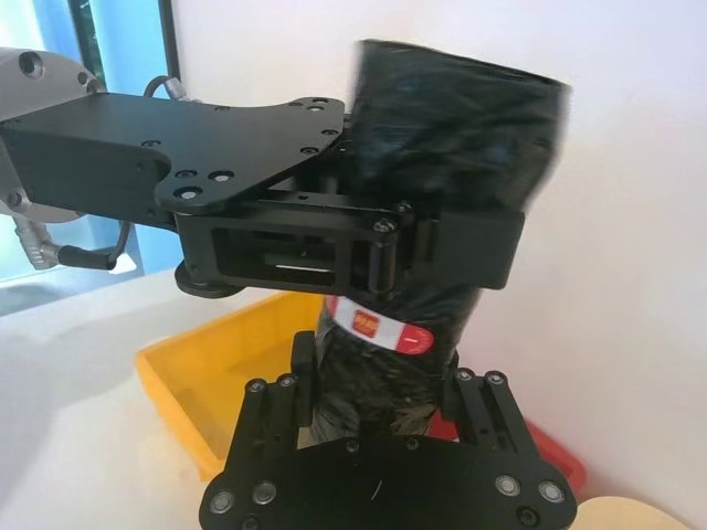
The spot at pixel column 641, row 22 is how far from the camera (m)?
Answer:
approximately 0.244 metres
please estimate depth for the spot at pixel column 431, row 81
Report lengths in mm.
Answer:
approximately 96 millimetres
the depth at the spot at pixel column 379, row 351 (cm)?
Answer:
approximately 13.8 centimetres
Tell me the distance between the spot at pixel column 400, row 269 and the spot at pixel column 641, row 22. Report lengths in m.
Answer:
approximately 0.242 metres
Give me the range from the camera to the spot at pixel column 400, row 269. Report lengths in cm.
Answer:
approximately 11.5 centimetres
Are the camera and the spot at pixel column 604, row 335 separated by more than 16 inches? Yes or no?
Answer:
no
